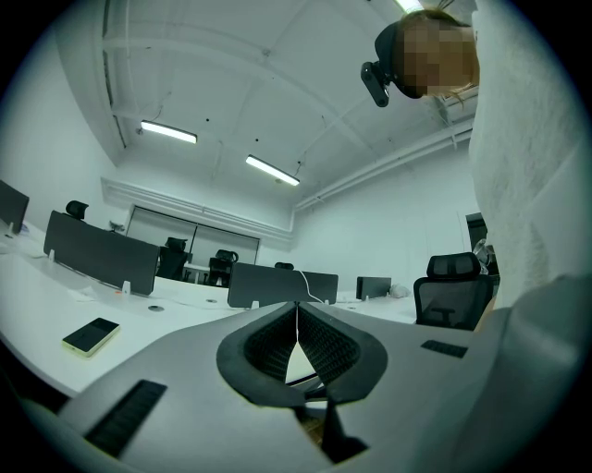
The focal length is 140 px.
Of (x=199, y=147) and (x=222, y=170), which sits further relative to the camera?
(x=222, y=170)

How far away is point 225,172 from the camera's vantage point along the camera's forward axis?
11.140ft

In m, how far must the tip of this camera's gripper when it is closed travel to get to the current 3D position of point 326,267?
3.095

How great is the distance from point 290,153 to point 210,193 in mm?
2224

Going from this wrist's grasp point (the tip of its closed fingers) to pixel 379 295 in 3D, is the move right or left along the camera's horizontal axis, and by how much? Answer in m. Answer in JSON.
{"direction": "right", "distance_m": 1.000}

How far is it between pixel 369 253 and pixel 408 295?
0.992 metres

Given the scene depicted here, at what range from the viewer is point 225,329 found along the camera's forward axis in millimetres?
60

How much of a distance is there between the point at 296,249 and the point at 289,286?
3.338 m

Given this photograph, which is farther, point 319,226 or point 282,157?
point 319,226

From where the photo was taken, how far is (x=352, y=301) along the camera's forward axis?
1.160 m

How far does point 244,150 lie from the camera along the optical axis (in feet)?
8.865

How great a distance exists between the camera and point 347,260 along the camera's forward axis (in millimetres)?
2664

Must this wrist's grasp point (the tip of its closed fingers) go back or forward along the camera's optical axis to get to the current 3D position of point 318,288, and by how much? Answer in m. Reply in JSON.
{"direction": "forward", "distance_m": 0.847}

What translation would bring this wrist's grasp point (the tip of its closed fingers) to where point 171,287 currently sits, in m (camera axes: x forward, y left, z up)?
(0.614, 0.843, -0.296)

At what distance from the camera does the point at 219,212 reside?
10.106ft

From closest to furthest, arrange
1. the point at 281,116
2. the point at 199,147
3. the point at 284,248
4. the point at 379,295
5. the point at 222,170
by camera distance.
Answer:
the point at 379,295
the point at 281,116
the point at 199,147
the point at 222,170
the point at 284,248

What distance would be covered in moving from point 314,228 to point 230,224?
220.7 cm

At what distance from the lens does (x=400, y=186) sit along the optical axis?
2071 millimetres

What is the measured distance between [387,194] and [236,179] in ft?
12.056

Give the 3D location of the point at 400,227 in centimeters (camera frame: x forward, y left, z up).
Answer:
(197.5, -170.0, 13.5)

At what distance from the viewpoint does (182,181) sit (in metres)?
2.791

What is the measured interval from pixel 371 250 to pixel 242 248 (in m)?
3.258

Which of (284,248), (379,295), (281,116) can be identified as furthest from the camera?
(284,248)

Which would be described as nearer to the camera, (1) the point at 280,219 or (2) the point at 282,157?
(2) the point at 282,157

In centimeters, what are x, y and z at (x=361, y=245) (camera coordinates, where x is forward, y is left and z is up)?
(250.1, -123.6, -17.7)

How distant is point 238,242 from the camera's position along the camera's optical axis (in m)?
3.811

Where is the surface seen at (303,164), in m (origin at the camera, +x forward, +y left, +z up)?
(3.079, -0.187, 1.680)
